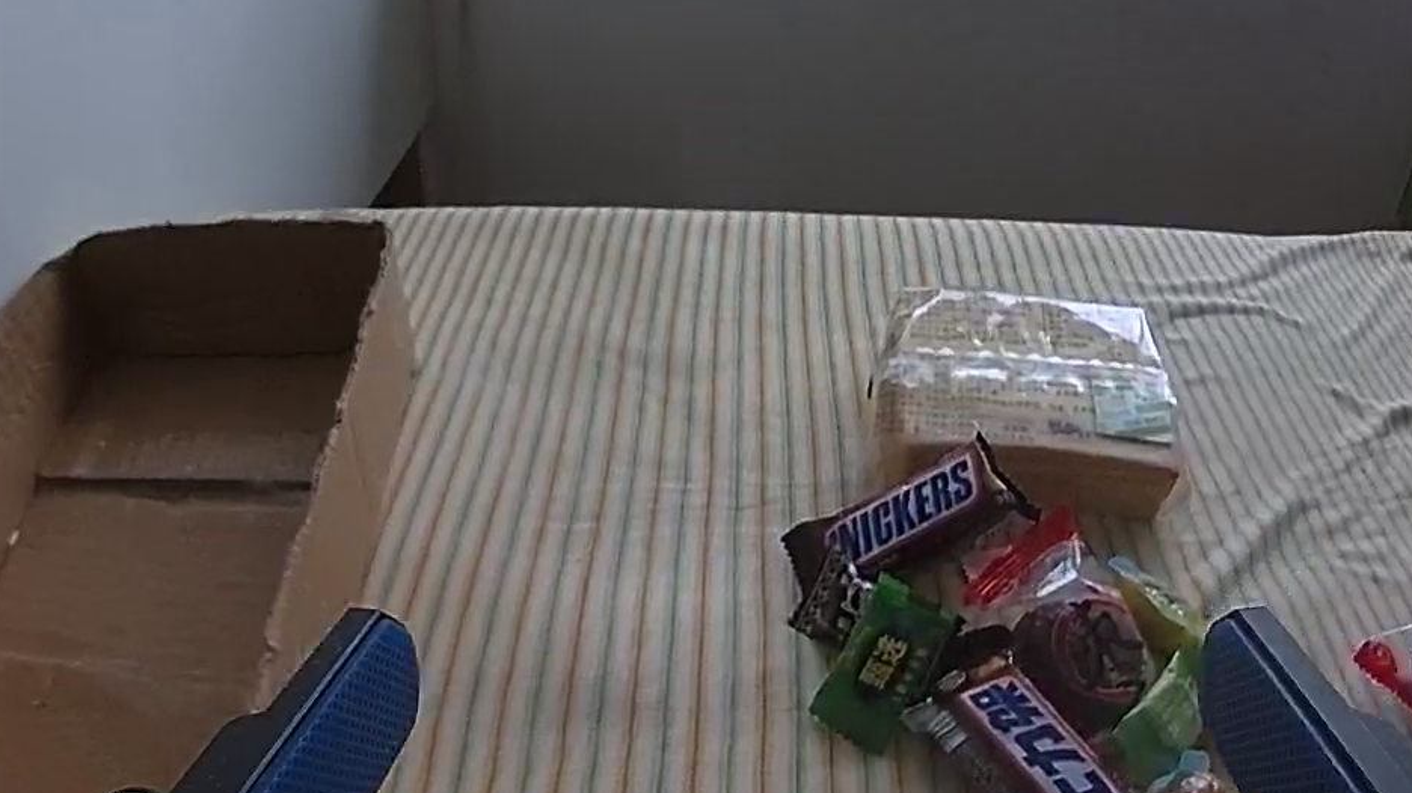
(1) Not the length, the width: how wide is the green candy packet at column 898, row 646? Give it in inches.
Solution: roughly 1.0 in
